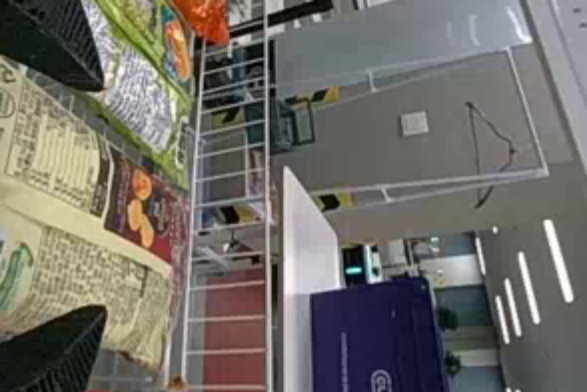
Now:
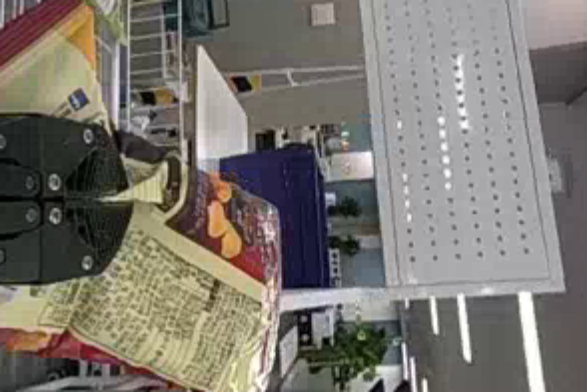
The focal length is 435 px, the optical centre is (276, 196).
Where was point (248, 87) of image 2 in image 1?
[337, 203]
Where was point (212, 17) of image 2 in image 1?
[296, 133]
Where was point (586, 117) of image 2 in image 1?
out of view
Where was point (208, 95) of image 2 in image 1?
[296, 219]
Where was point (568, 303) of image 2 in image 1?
out of view
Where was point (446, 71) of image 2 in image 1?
out of view
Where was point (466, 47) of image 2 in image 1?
out of view
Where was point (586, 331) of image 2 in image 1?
out of view
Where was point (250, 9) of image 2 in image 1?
[336, 123]
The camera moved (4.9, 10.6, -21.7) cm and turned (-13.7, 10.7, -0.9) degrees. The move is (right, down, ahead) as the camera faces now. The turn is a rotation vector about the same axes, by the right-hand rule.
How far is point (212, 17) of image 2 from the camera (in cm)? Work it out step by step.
Same point in image 1: (296, 133)
Lens distortion: small
With the camera's turn undone = (296, 133) rotated by (13.7, -10.7, 0.9) degrees = (214, 19)
Shift in x = 214 - 212 = 2 px, too small to triangulate
Depth ≈ 216.0 cm
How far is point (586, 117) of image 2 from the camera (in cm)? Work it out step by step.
Same point in image 1: out of view, so can't triangulate
Depth ≈ 260.3 cm
